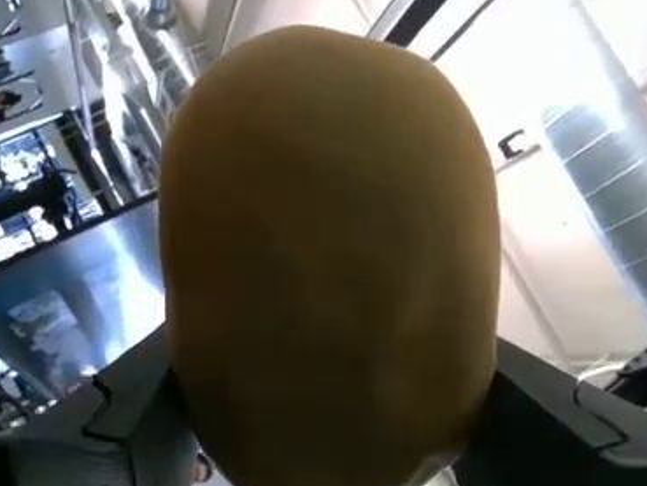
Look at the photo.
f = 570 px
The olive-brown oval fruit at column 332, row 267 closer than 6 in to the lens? yes
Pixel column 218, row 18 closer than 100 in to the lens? no
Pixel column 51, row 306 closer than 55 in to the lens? yes
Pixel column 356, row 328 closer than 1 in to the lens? no
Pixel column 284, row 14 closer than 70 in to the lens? no
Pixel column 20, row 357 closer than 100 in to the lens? yes
